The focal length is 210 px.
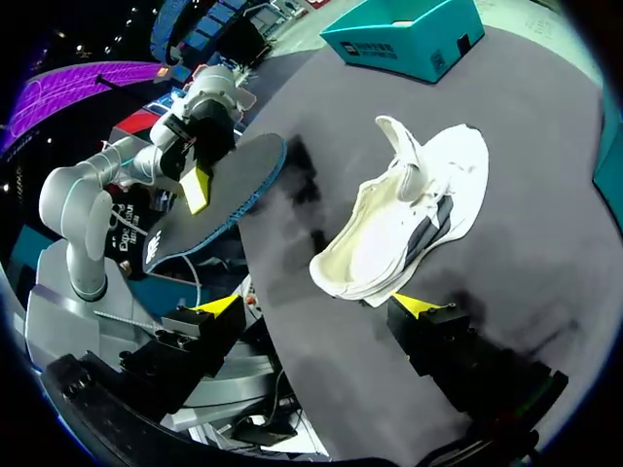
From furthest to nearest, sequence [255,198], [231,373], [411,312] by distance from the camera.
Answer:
1. [231,373]
2. [255,198]
3. [411,312]

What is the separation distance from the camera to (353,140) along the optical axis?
398 mm

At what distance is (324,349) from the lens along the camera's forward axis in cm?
29.6

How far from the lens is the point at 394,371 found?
0.709ft

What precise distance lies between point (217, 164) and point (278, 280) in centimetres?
29.1

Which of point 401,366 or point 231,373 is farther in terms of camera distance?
point 231,373

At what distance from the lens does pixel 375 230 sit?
23.5cm

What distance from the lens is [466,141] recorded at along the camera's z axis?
0.191 meters

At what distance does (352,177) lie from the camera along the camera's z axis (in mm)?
372

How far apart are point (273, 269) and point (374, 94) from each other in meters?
0.460

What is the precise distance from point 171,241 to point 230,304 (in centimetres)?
13.2

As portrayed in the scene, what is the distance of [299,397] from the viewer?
28.8cm

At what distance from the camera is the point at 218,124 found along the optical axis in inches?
8.55

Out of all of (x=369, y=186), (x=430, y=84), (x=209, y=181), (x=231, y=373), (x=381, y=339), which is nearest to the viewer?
(x=209, y=181)

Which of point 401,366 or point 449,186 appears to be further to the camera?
point 401,366

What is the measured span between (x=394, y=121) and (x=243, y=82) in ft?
22.054

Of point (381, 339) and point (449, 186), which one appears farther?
point (381, 339)

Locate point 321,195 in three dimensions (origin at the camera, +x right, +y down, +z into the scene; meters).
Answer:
(0.011, -0.058, 0.410)

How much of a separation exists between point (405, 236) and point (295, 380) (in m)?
0.335

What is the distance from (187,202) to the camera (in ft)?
0.604

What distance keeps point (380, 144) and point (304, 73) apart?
619 millimetres

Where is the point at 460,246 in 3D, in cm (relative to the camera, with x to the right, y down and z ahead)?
(18.6, 2.9, 21.7)

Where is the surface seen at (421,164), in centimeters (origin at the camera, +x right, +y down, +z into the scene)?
(9.0, -5.0, 15.4)
